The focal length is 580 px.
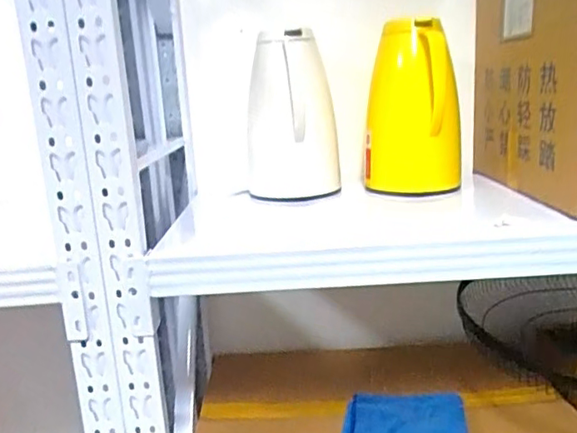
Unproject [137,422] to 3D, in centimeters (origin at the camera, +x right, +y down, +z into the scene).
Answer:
(-18.7, 25.6, 71.5)

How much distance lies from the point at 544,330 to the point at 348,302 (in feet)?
1.14

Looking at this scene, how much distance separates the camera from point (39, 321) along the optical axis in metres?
0.69

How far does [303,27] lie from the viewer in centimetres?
97.6

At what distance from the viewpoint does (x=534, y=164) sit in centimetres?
79.5

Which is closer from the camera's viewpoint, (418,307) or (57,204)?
(57,204)

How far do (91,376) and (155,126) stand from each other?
19.81 inches

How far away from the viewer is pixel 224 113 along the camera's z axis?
1.07 metres

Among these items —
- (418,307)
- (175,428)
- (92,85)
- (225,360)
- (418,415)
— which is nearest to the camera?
(92,85)

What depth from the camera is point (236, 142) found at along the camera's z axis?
3.352 feet

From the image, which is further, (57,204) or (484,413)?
(484,413)

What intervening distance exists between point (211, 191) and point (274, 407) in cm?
39.3

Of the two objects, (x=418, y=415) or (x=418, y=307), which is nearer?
(x=418, y=415)

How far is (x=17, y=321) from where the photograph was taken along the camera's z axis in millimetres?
693

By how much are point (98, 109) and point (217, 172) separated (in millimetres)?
417

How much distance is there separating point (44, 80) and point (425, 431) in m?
0.66

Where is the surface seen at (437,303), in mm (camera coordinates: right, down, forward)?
(266, 155, 1026)

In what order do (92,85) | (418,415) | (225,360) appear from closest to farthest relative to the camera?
(92,85), (418,415), (225,360)

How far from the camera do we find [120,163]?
64.7 centimetres

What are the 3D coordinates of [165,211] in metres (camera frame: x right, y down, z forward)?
(-0.232, -0.009, 1.084)

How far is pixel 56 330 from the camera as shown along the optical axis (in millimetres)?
691

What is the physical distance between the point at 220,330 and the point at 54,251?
0.51 metres

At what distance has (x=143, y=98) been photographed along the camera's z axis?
1067mm
